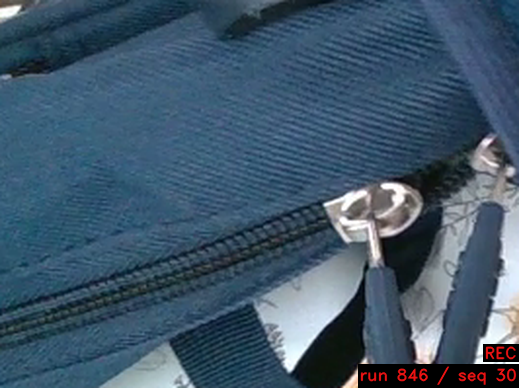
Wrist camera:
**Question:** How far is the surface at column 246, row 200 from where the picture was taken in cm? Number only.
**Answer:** 12.3

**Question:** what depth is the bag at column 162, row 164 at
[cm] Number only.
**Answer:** 12.6

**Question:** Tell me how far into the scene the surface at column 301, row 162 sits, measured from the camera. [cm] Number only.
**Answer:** 11.9

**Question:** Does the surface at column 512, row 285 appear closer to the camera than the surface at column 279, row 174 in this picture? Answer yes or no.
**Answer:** No.

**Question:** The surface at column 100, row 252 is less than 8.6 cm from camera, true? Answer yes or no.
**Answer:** No.

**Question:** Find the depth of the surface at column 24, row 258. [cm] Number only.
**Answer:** 13.8

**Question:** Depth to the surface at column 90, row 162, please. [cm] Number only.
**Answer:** 13.0

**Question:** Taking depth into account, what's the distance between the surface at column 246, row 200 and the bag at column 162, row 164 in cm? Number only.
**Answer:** 1.5

